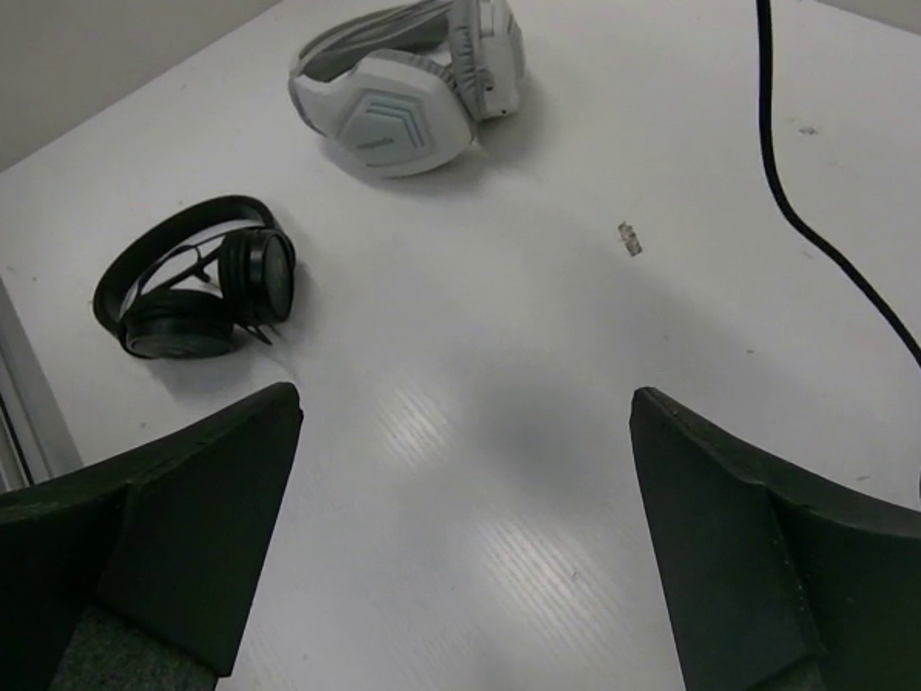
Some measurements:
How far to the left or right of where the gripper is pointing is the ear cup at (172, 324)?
198 mm left
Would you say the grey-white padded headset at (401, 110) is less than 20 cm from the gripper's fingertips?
No
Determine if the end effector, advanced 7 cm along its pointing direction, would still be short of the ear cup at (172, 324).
Yes
